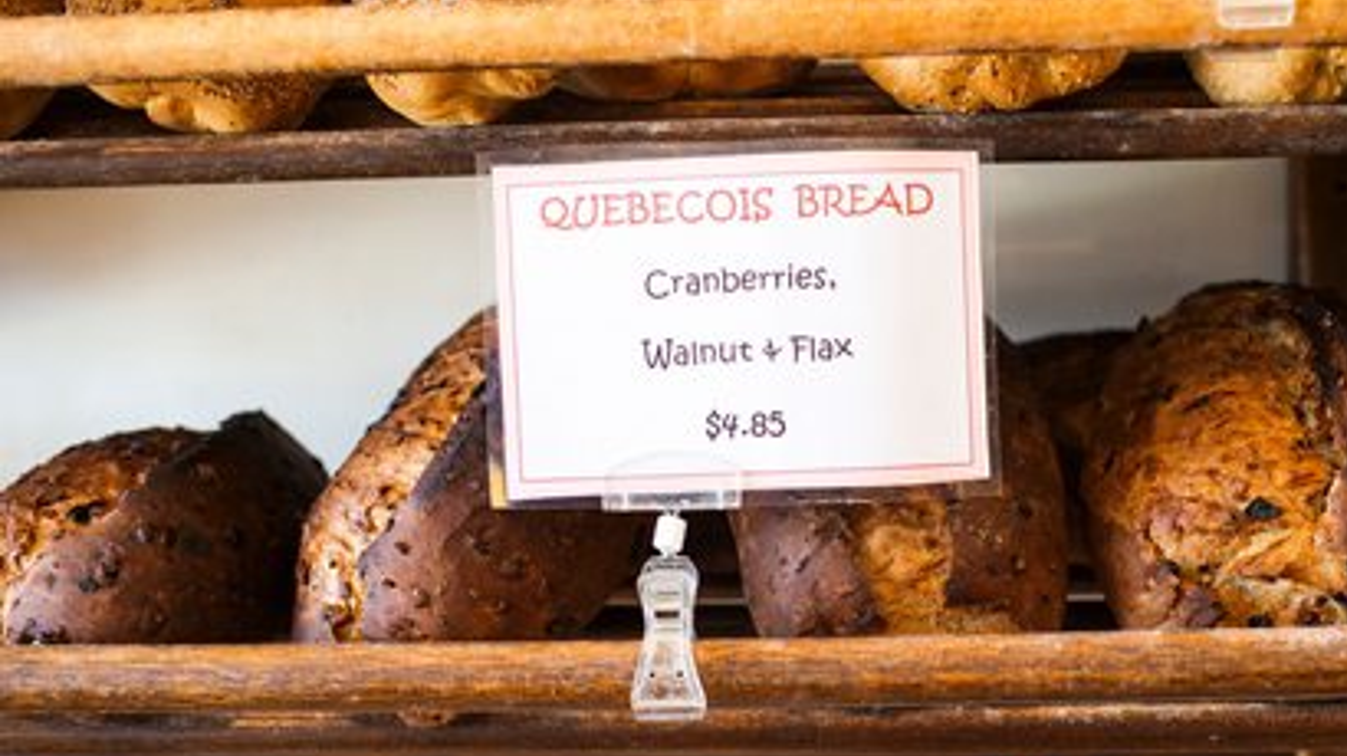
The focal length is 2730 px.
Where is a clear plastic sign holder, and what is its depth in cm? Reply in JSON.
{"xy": [671, 590], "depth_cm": 80.0}
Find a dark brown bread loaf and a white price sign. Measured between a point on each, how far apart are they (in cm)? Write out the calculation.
Dark brown bread loaf: at (1269, 471), depth ≈ 85.2 cm
White price sign: at (744, 323), depth ≈ 80.3 cm
Difference across the image ≈ 16.8 cm
Depth difference = 85.2 - 80.3 = 4.9 cm
Straight-line distance = sqrt(difference across the image^2 + depth difference^2) = sqrt(16.8^2 + 4.9^2) = 17.5 cm
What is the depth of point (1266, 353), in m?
0.893
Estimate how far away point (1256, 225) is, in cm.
104.5
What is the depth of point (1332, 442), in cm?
85.6
